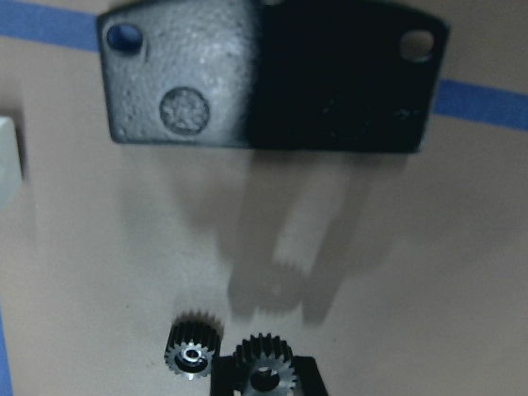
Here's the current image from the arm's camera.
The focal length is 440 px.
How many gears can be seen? There are two gears.
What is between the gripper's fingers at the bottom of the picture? A small toothed gear
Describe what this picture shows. A dark plate with holes near its upper corners lies on a pale surface across a strip of blue tape, with two small toothed gears near the bottom, one of them at the gripper, and part of a white object at the left edge.
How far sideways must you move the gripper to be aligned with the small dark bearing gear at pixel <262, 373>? left: 0.1 cm
